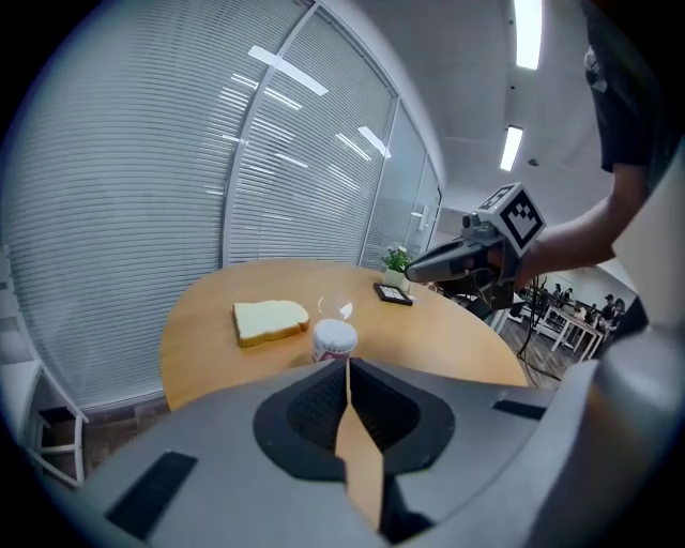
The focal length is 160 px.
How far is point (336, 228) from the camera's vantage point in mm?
1124

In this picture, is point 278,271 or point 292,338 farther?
point 278,271

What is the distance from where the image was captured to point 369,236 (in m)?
1.476

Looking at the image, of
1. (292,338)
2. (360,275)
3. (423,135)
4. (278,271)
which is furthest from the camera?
(423,135)

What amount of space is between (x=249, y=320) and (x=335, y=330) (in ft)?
0.525

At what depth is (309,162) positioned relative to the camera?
30.38 inches

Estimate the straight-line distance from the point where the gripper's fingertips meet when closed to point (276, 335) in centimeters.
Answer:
18.5

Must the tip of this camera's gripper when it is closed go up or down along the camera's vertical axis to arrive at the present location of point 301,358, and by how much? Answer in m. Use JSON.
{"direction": "down", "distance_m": 0.072}

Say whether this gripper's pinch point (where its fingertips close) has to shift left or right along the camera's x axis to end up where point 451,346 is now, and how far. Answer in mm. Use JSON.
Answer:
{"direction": "right", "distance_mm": 243}

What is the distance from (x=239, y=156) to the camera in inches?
19.96

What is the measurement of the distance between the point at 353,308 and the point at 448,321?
32.0 centimetres

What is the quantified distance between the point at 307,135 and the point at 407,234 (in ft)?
6.309

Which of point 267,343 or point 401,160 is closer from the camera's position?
point 267,343

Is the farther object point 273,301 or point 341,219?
point 341,219

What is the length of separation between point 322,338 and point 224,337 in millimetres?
175

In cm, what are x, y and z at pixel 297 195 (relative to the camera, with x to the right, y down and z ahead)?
(-26.1, -43.4, 80.1)

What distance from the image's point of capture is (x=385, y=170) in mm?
1308

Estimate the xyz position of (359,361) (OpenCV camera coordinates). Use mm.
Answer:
(9, 57, 99)

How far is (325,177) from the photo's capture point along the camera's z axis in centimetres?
88.8

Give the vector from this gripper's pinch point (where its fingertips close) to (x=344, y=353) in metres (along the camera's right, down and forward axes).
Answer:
(-0.009, 0.038, 0.065)

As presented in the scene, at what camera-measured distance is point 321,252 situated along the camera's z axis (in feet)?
3.595

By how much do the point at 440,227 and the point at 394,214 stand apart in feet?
9.789

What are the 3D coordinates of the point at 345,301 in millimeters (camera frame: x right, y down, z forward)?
(0, 76, 461)

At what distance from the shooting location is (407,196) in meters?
1.821

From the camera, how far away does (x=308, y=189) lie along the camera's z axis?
33.16 inches

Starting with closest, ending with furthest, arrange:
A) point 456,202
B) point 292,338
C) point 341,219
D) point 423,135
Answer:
point 292,338 → point 341,219 → point 423,135 → point 456,202

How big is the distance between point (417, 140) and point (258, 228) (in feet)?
7.211
